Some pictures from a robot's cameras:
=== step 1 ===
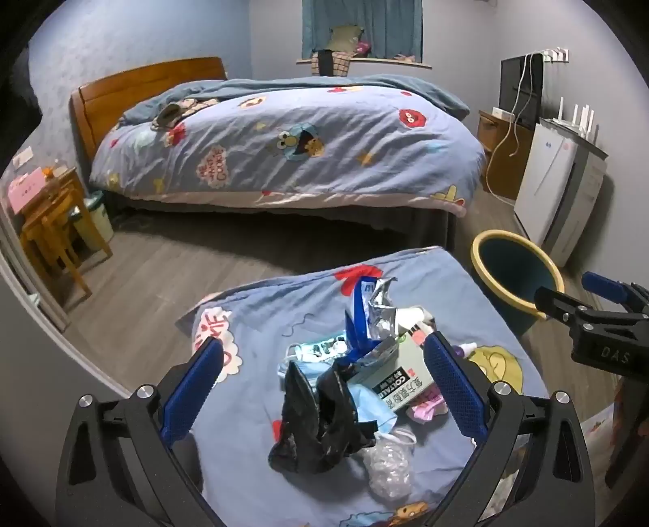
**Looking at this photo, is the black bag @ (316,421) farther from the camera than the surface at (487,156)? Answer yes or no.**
No.

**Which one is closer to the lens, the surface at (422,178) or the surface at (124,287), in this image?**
The surface at (422,178).

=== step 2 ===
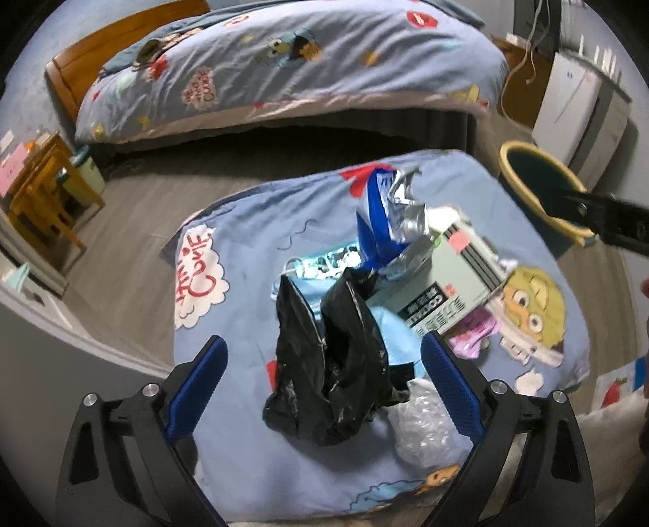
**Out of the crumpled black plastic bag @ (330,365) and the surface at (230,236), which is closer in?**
The crumpled black plastic bag @ (330,365) is closest.

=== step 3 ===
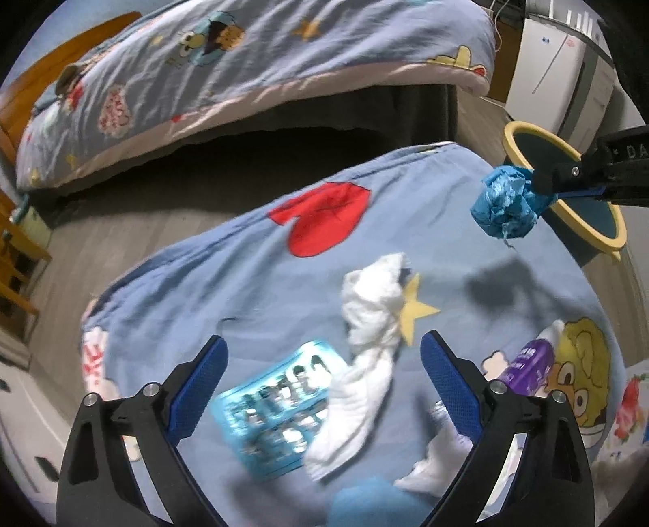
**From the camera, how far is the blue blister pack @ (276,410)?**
The blue blister pack @ (276,410) sits about 13.9 cm away.

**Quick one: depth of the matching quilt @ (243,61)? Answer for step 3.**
Estimated at 30.9 cm.

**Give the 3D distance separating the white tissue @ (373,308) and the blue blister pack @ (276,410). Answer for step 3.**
Best guess: 8.9 cm.

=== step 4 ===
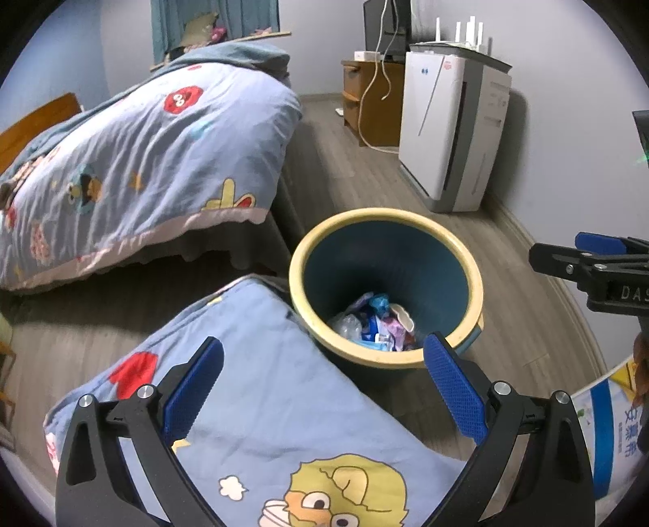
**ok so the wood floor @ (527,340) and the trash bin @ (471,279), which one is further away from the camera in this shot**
The wood floor is deeper.

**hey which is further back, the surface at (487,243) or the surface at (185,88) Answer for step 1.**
The surface at (185,88), it's more distant.

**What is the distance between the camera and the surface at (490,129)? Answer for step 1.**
About 115.0 cm from the camera.

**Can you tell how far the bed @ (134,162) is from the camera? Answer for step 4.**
Close to 33.2 cm.

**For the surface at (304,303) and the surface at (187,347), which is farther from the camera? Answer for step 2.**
It's the surface at (187,347).

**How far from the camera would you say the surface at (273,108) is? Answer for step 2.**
Maybe 55.4 cm.

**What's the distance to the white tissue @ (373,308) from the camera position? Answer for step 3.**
I'd estimate 13.9 cm.

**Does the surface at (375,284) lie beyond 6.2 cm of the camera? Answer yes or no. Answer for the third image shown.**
Yes.

